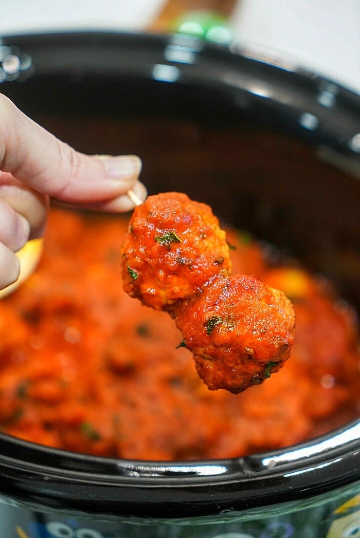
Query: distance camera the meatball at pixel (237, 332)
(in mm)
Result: Around 275 mm.
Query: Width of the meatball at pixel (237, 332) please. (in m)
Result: I'd put it at 0.037 m.
